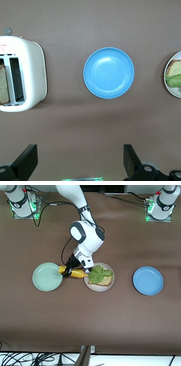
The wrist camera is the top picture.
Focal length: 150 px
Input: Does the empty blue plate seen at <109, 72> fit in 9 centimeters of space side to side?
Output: no
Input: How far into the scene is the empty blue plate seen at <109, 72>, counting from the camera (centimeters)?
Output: The depth at the empty blue plate seen at <109, 72> is 58.5 centimeters.
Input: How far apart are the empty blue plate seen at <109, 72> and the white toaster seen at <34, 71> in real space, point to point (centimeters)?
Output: The empty blue plate seen at <109, 72> and the white toaster seen at <34, 71> are 28.4 centimeters apart.
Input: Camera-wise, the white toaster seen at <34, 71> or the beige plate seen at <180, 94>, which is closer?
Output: When the white toaster seen at <34, 71> and the beige plate seen at <180, 94> are compared by distance to the camera, the closer is the white toaster.
